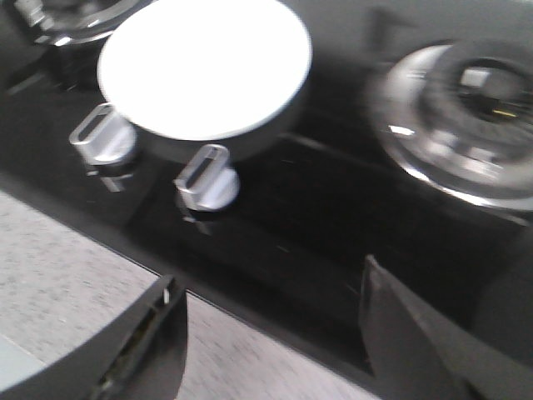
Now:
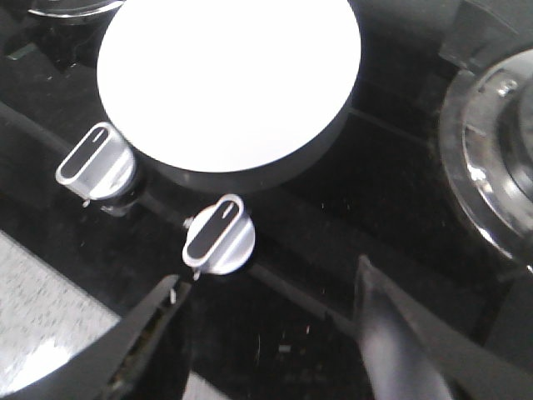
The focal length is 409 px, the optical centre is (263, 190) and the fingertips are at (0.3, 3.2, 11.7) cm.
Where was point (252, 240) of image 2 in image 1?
[237, 185]
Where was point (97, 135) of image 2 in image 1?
[103, 111]
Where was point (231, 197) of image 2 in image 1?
[215, 145]
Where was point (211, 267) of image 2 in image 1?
[203, 201]
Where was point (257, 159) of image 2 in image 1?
[235, 123]
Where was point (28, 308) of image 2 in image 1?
[43, 257]
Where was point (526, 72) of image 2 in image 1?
[430, 63]
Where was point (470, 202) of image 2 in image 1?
[393, 147]
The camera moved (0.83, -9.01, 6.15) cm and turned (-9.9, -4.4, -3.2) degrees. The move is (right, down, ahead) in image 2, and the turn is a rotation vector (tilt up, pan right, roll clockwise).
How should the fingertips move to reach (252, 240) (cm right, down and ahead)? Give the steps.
In image 1: (237, 185)
Lens distortion: small
With the camera's turn undone = (237, 185) rotated by (9.9, 4.4, 3.2) degrees = (271, 113)
Disparity in y = 113 - 240 = -127 px
Pixels from centre = 113 - 190 = -77 px
Depth = (focal length · move down - pixels from centre · move ahead) / disparity = (409 · (-9.01) - (-77) · 6.15) / (-127) = (-3685.09 - (-473.55)) / (-127) = -3211.54 / (-127) = 25.3 cm
Right of the camera = (x - centre x) · depth / focal length = (252 - 263) · 25.3 / 409 = -0.7 cm
Down from the camera = (y - centre y) · depth / focal length = (240 - 190) · 25.3 / 409 = 3.1 cm
Offset = (right, down, depth) - fingertips = (-0.7, 3.1, 25.3) - (0.3, 3.2, 11.7) = (-1.0, -0.1, 13.6) cm
Between the fingers? no
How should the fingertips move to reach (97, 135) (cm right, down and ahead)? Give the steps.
In image 1: (103, 111)
Lens distortion: small
With the camera's turn undone = (103, 111) rotated by (9.9, 4.4, 3.2) degrees = (138, 29)
Disparity in y = 29 - 135 = -106 px
Pixels from centre = 29 - 190 = -161 px
Depth = (focal length · move down - pixels from centre · move ahead) / disparity = (409 · (-9.01) - (-161) · 6.15) / (-106) = (-3685.09 - (-990.15)) / (-106) = -2694.94 / (-106) = 25.4 cm
Right of the camera = (x - centre x) · depth / focal length = (97 - 263) · 25.4 / 409 = -10.3 cm
Down from the camera = (y - centre y) · depth / focal length = (135 - 190) · 25.4 / 409 = -3.4 cm
Offset = (right, down, depth) - fingertips = (-10.3, -3.4, 25.4) - (0.3, 3.2, 11.7) = (-10.6, -6.6, 13.7) cm
Between the fingers? no
